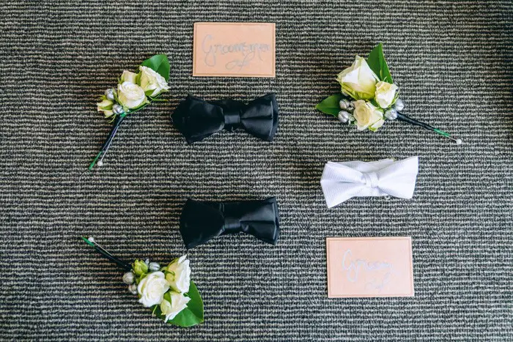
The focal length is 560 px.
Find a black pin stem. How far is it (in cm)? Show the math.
Position in the image: (426, 127)
Opposite edges: (397, 114), (461, 141)
Size in the image = √((461 - 397)² + (141 - 114)²) = 69 px
Actual size ≈ 7.6 cm
Distance = focal length · actual size / size in the image = 560 · 7.6 / 69 = 61.7 cm
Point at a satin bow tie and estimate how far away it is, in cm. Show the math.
Position in the image: (226, 117)
Opposite edges: (171, 119), (277, 116)
Size in the image = √((277 - 171)² + (119 - 116)²) = 106 px
Actual size ≈ 11.2 cm
Distance = focal length · actual size / size in the image = 560 · 11.2 / 106 = 59.2 cm
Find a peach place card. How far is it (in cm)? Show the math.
Position in the image: (369, 266)
Opposite edges: (327, 266), (412, 267)
Size in the image = √((412 - 327)² + (267 - 266)²) = 85 px
Actual size ≈ 9.2 cm
Distance = focal length · actual size / size in the image = 560 · 9.2 / 85 = 60.6 cm
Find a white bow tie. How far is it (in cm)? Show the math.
Position in the image: (368, 179)
Opposite edges: (321, 184), (416, 174)
Size in the image = √((416 - 321)² + (184 - 174)²) = 96 px
Actual size ≈ 10.1 cm
Distance = focal length · actual size / size in the image = 560 · 10.1 / 96 = 58.9 cm
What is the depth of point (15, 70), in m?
0.633
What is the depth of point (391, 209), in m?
0.615
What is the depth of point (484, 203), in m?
0.618
